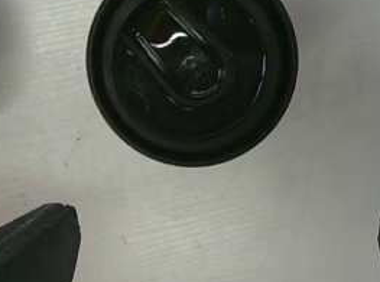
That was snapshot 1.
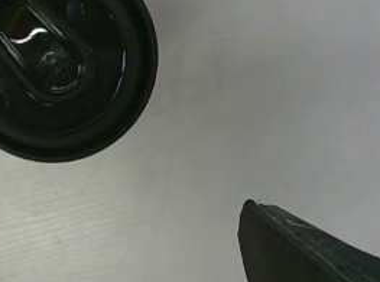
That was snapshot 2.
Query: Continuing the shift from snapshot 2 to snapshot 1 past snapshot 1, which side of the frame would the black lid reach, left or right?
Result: right
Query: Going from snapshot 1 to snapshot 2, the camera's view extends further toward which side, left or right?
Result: right
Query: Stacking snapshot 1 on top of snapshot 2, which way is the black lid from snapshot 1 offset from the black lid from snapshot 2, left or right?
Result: right
